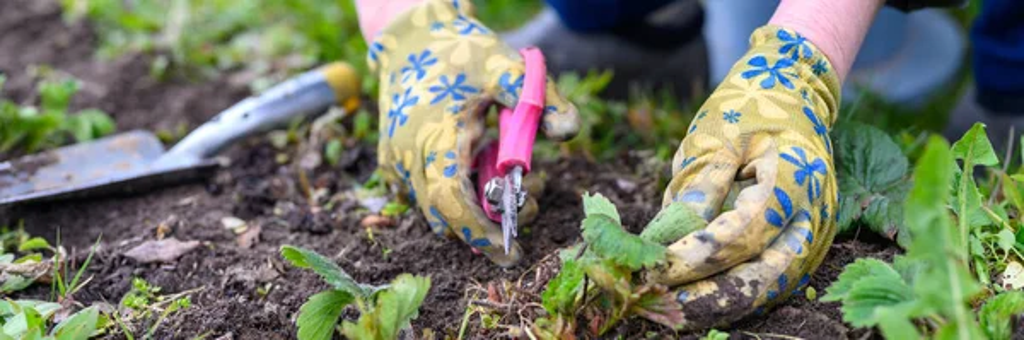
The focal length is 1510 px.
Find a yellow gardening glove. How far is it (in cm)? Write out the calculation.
Location: (780, 193)
Edge pixels: (719, 323), (794, 33)
Span in pixels = √((794 - 719)² + (323 - 33)²) = 300 px
Physical span ≈ 18.1 cm
Depth = focal length × physical span / span in pixels = 1510 × 18.1 / 300 = 91.1 cm
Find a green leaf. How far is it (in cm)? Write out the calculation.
Location: (871, 180)
Edge pixels: (857, 123), (884, 236)
Span in pixels = √((884 - 857)² + (236 - 123)²) = 116 px
Physical span ≈ 7.8 cm
Depth = focal length × physical span / span in pixels = 1510 × 7.8 / 116 = 101.5 cm
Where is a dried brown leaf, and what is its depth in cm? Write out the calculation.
Location: (161, 250)
Edge pixels: (125, 255), (198, 245)
Span in pixels = √((198 - 125)² + (255 - 245)²) = 74 px
Physical span ≈ 5.2 cm
Depth = focal length × physical span / span in pixels = 1510 × 5.2 / 74 = 106.1 cm
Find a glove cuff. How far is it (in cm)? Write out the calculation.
Location: (801, 67)
Edge pixels: (755, 29), (838, 105)
Span in pixels = √((838 - 755)² + (105 - 29)²) = 113 px
Physical span ≈ 7.3 cm
Depth = focal length × physical span / span in pixels = 1510 × 7.3 / 113 = 97.5 cm
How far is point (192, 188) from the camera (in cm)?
121.0
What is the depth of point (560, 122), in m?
0.991
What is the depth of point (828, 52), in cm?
98.7
